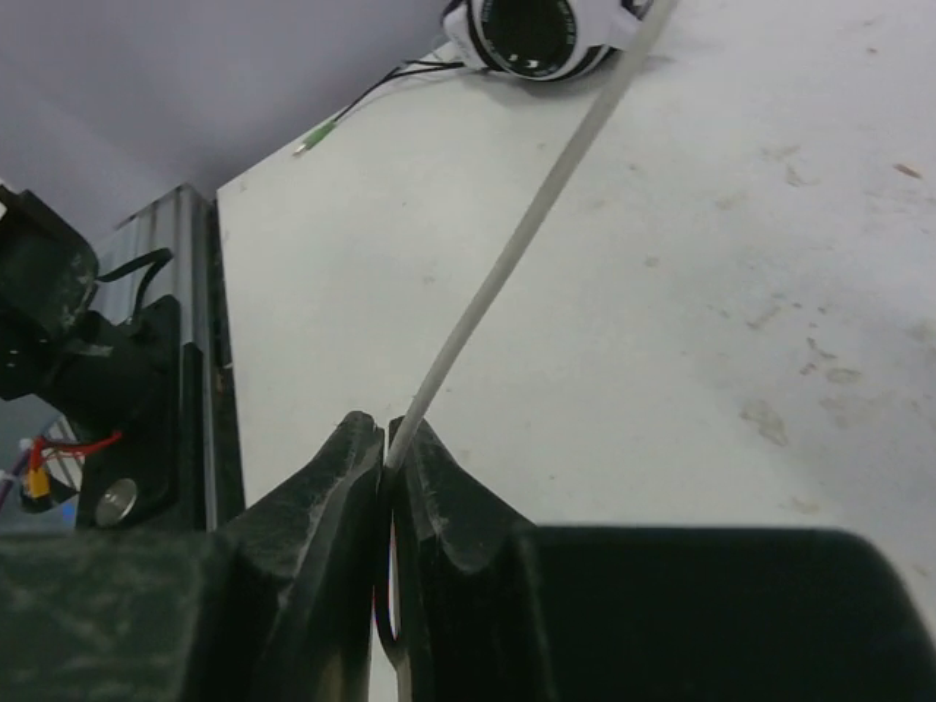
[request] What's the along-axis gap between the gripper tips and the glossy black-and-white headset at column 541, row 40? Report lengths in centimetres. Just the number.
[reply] 32.6
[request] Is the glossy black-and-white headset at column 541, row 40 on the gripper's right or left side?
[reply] right
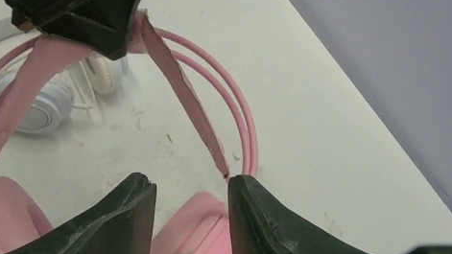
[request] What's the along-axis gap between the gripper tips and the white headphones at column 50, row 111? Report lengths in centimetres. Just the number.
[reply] 22.6
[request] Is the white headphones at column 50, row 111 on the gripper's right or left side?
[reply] left
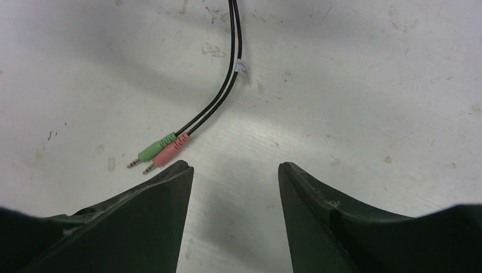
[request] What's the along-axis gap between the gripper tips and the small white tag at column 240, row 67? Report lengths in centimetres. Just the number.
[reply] 8.7
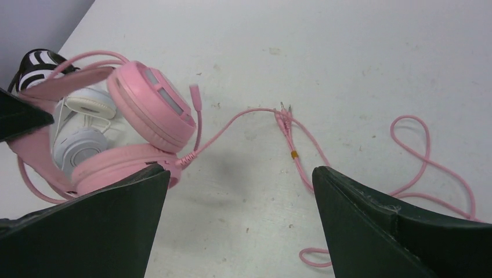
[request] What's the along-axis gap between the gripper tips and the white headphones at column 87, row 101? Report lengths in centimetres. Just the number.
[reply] 26.8
